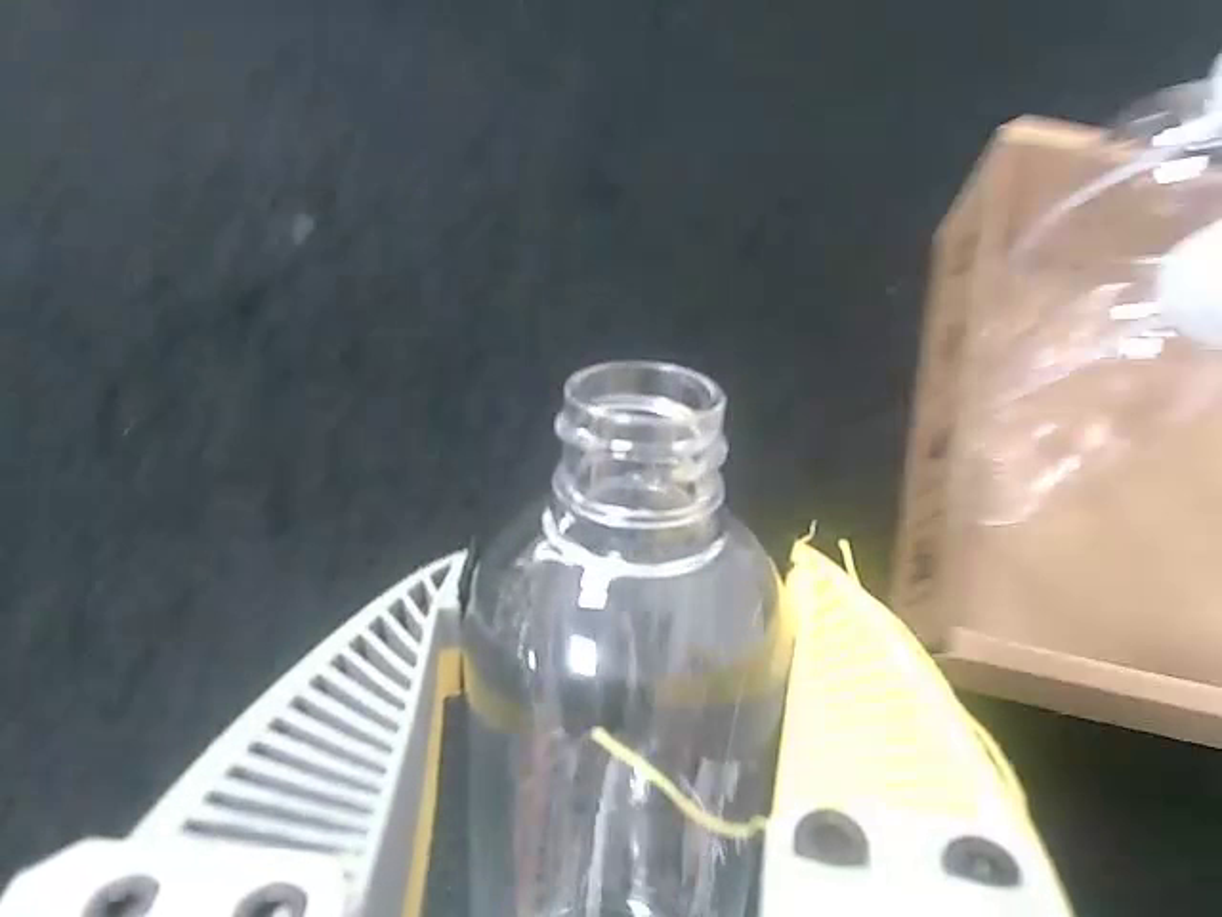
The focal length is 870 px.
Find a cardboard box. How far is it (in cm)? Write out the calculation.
Position in the image: (1066, 597)
Edge pixels: (1056, 123), (1056, 709)
Apparent size = 709 − 123 = 586 px
True size ≈ 15.5 cm
Distance from the camera = focal length × true size ÷ apparent size = 870 × 15.5 ÷ 586 = 23.0 cm
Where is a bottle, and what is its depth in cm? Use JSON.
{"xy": [625, 616], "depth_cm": 10.9}
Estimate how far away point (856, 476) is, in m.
0.26
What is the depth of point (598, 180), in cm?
30.1
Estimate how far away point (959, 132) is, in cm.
30.3
